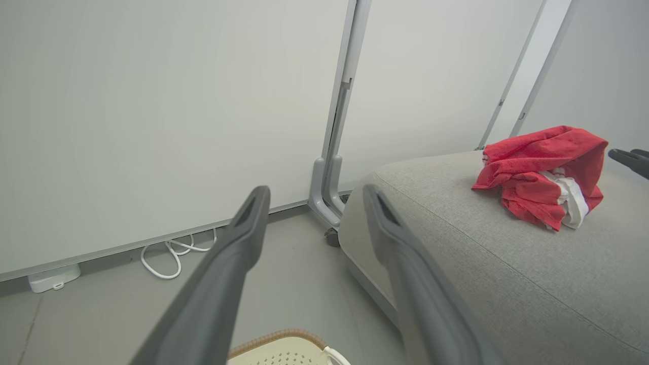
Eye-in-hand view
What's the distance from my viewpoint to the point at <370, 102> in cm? 84.4 centimetres
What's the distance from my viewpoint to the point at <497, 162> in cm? 44.2 centimetres
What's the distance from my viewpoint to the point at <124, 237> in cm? 58.1 centimetres
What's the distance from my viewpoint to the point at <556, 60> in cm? 111.5 centimetres
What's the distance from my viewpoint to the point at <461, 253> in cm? 39.4 centimetres
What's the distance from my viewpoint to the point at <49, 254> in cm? 50.1 centimetres
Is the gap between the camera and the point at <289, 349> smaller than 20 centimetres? nope
